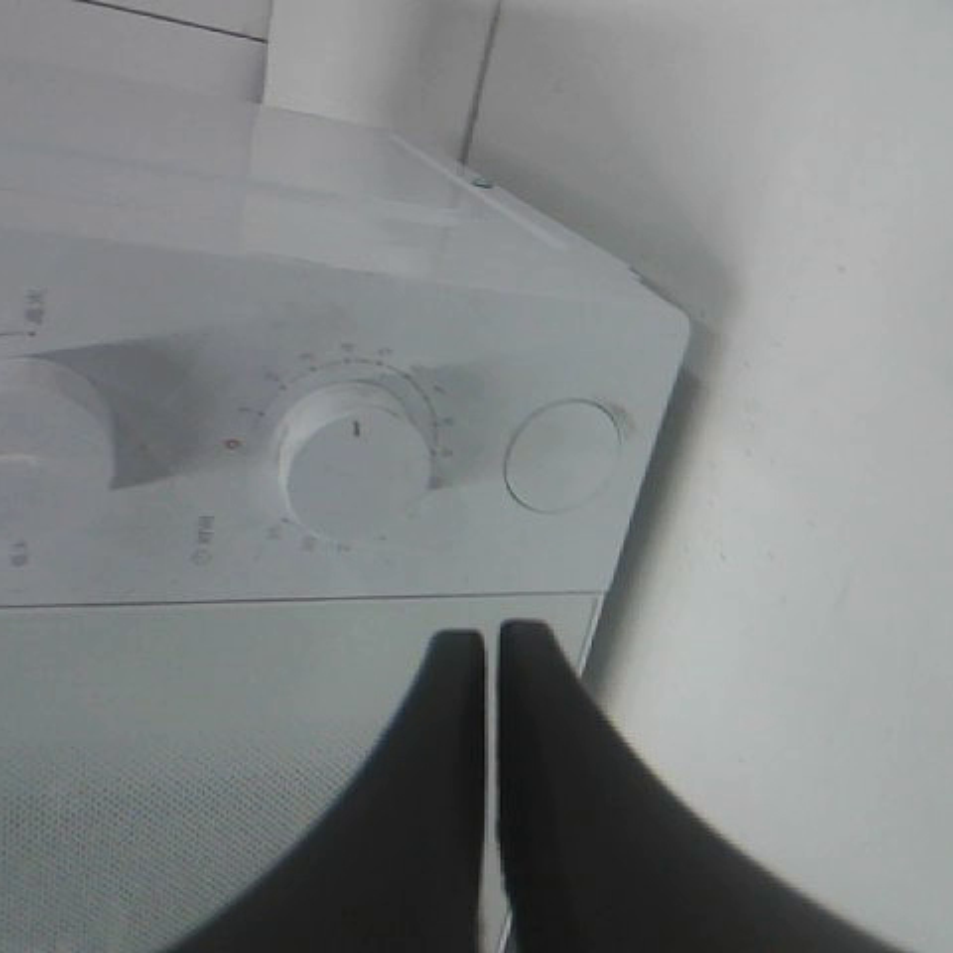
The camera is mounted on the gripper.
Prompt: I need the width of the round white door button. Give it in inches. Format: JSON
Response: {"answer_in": 1.4}

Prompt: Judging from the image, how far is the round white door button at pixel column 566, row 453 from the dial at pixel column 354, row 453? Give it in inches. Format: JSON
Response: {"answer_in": 2.7}

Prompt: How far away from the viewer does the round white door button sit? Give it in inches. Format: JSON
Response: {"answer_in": 10.9}

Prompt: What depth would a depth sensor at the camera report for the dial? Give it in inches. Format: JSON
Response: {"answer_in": 9.3}

